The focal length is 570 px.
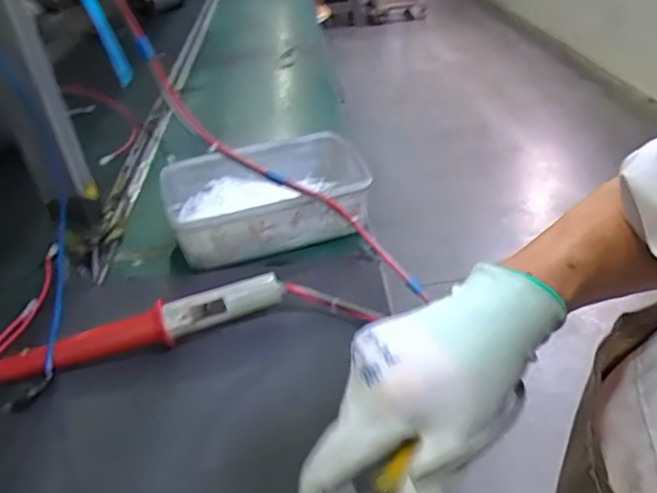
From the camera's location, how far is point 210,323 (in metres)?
0.513

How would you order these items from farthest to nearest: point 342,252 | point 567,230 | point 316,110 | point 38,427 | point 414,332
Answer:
point 316,110, point 342,252, point 38,427, point 567,230, point 414,332

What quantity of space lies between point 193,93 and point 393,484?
0.996 metres

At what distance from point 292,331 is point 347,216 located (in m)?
0.152

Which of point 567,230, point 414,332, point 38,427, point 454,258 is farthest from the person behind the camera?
point 454,258

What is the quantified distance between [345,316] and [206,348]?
0.129m

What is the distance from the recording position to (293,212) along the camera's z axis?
1.954 ft

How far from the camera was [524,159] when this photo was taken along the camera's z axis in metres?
2.565

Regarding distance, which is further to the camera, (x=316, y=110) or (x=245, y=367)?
(x=316, y=110)

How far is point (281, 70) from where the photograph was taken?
1185 millimetres

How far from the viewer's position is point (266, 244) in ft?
2.010

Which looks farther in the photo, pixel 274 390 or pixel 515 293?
pixel 274 390

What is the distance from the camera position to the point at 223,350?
1.674 feet

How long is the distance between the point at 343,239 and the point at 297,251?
0.180 ft

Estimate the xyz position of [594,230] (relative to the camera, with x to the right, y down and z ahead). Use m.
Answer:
(0.158, -0.010, 0.340)

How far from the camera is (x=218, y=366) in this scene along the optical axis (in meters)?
0.497

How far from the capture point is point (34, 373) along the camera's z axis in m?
0.486

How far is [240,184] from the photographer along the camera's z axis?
2.334 feet

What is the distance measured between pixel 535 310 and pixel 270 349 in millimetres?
269

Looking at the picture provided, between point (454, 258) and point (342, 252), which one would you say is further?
point (454, 258)

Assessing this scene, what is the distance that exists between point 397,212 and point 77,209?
1.577 metres

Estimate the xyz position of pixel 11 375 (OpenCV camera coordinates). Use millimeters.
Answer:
(-267, 108, 482)

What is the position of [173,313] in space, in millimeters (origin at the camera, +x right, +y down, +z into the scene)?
(-136, 58, 500)
